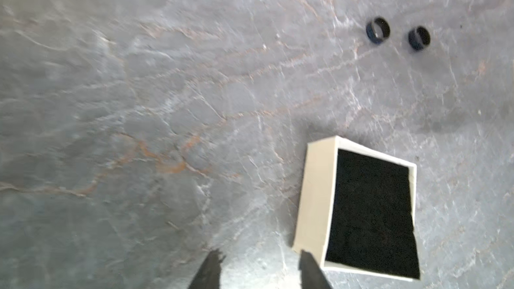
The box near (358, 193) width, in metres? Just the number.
0.077
